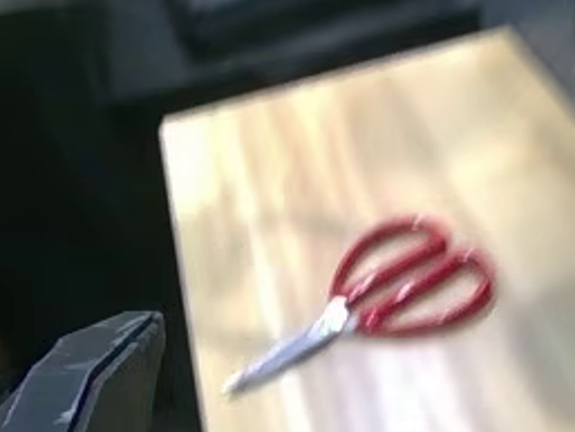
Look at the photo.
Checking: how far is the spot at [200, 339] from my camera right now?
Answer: 517 millimeters.
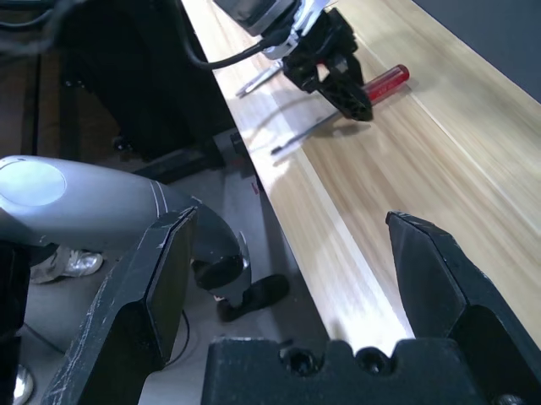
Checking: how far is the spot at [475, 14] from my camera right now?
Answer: 370 millimeters.
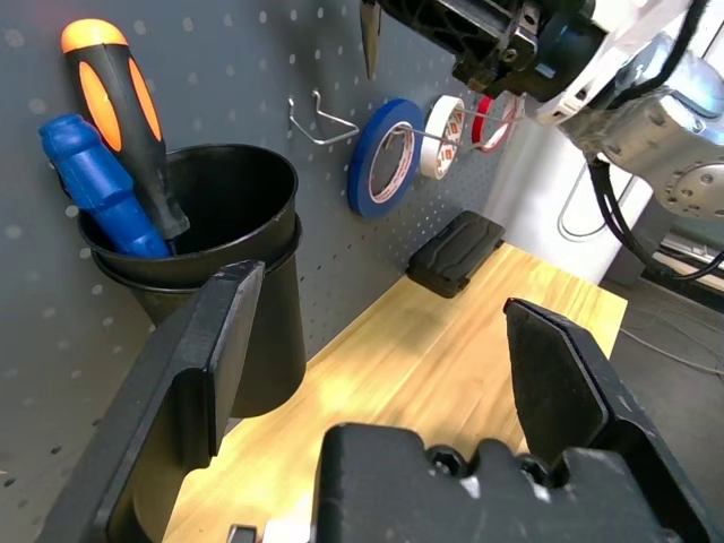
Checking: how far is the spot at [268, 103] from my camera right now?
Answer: 280 millimeters.
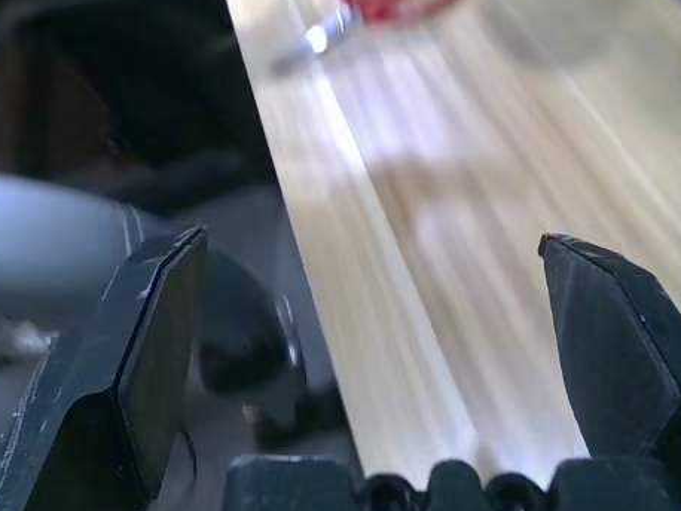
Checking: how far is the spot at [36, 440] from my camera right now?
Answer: 70 millimeters.
